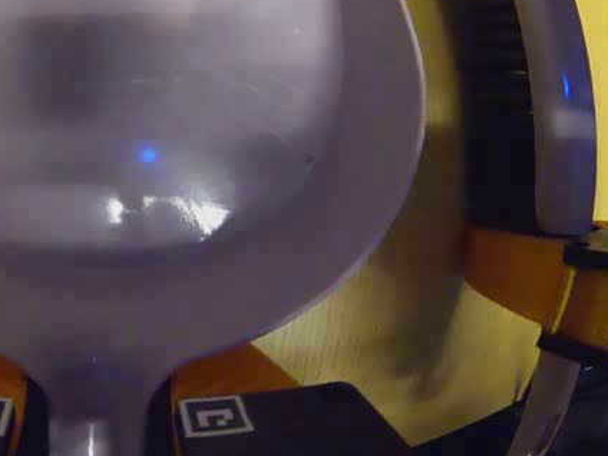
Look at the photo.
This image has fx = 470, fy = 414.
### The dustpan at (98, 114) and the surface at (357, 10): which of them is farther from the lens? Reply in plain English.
Farther: the surface at (357, 10)

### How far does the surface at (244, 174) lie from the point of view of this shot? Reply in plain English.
Depth: 143 millimetres.

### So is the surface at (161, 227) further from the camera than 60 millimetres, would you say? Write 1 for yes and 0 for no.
1

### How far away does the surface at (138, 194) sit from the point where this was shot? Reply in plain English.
Roughly 131 millimetres from the viewpoint.

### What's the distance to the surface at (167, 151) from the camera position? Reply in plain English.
Around 132 millimetres.

